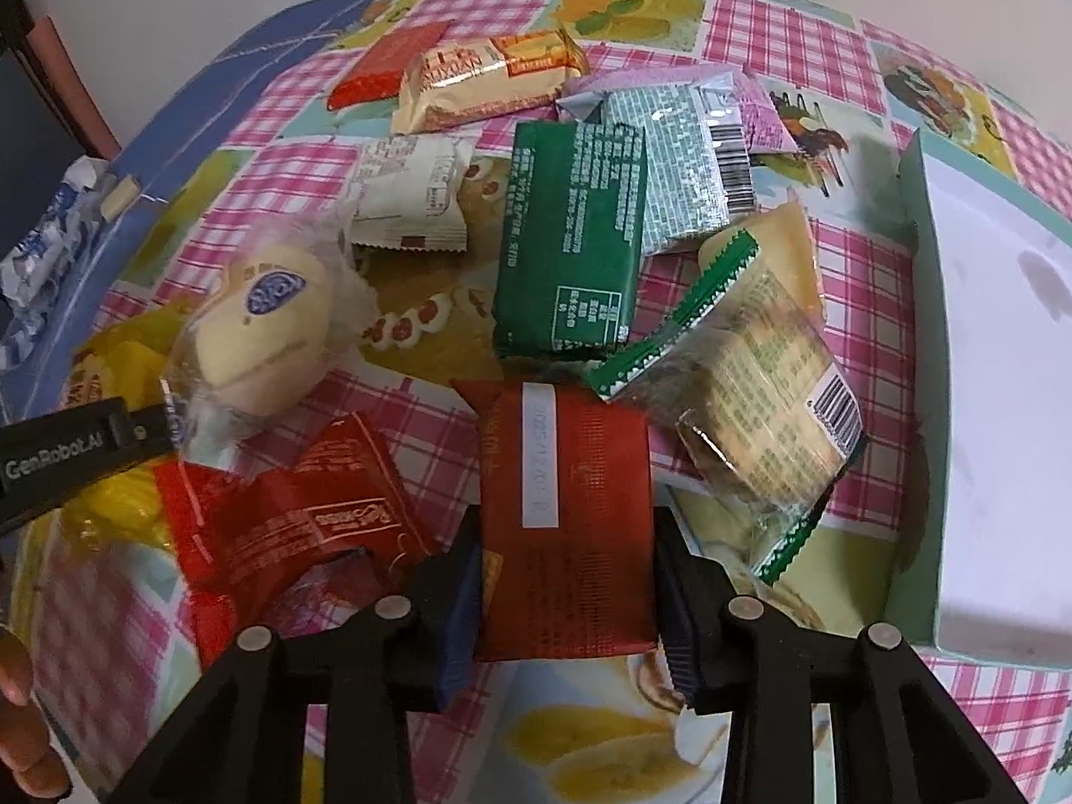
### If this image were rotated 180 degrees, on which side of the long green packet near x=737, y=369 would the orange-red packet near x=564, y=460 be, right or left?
Right

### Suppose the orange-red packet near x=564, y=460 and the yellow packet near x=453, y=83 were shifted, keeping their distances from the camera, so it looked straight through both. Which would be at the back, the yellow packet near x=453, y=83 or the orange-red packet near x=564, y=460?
The yellow packet

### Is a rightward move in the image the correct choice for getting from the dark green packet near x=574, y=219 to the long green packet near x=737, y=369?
Yes

